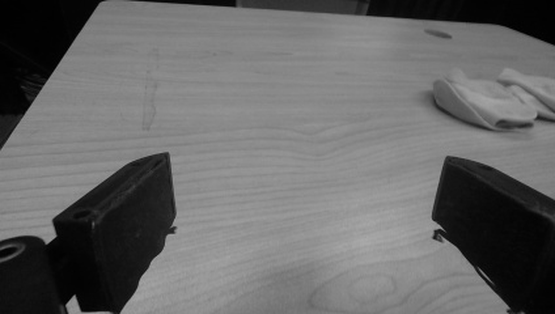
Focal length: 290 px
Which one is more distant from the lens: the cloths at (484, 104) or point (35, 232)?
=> The cloths at (484, 104) is farther.
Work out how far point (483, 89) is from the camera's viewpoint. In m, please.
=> That's 0.297 metres.
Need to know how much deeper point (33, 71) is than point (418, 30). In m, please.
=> About 0.532 metres.
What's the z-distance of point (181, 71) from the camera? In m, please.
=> Its depth is about 0.280 metres.
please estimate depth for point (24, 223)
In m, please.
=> Roughly 0.137 metres from the viewpoint.
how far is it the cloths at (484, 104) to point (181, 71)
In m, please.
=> I get 0.297 metres.
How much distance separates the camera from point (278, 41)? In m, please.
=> About 0.382 metres from the camera.
